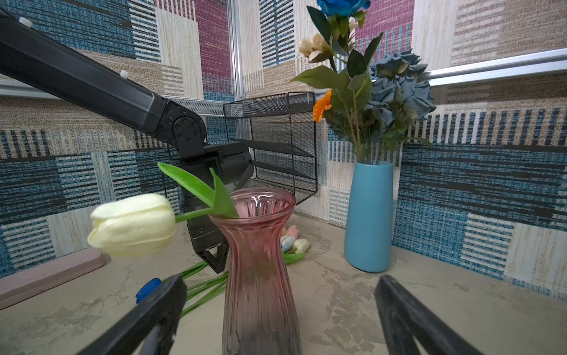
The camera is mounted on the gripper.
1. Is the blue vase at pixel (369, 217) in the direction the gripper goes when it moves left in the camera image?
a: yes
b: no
b
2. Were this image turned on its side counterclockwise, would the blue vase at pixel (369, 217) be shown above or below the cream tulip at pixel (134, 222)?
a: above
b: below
a
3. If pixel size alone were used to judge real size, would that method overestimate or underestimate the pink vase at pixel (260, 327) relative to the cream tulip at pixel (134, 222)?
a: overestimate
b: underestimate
b
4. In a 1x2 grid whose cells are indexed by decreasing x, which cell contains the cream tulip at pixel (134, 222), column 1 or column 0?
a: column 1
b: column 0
a
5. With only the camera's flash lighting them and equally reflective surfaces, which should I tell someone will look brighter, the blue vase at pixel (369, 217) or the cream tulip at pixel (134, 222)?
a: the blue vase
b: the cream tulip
b
